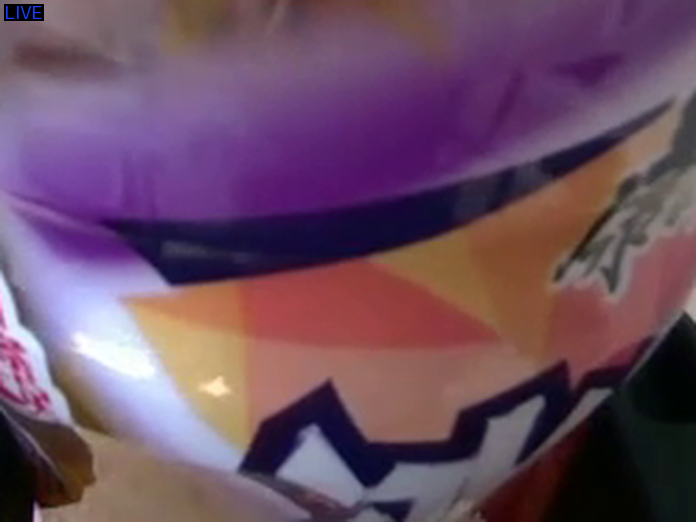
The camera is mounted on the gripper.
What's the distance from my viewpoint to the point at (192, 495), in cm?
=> 7.2 centimeters
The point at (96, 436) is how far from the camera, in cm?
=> 7.1 centimeters
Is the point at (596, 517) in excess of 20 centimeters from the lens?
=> no
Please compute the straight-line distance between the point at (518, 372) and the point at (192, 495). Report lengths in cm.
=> 2.6 centimeters
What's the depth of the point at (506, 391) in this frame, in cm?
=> 6.9 centimeters
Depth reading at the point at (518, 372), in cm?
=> 6.9 centimeters
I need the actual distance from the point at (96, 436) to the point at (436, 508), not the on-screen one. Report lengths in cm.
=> 2.7 centimeters
